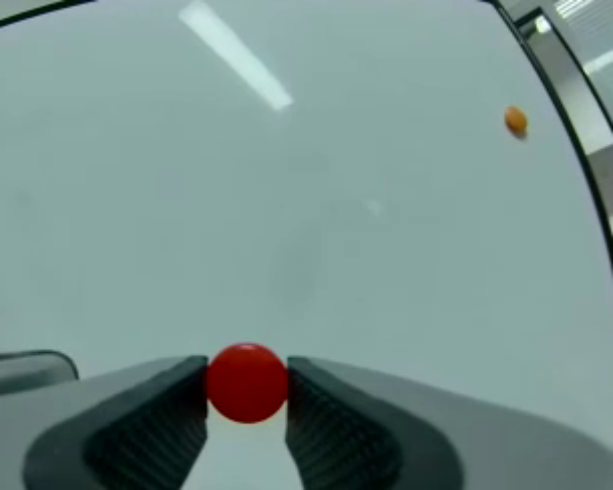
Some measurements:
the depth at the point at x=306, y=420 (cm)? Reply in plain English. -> The z-distance from the camera to the point at x=306, y=420 is 10.7 cm.
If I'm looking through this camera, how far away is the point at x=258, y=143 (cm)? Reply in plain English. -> The point at x=258, y=143 is at a depth of 23.7 cm.
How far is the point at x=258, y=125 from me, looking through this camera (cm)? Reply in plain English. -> Seen from the camera, the point at x=258, y=125 lies at a depth of 24.1 cm.
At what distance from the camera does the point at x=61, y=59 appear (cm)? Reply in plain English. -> From where the picture was taken, the point at x=61, y=59 is about 22.6 cm away.
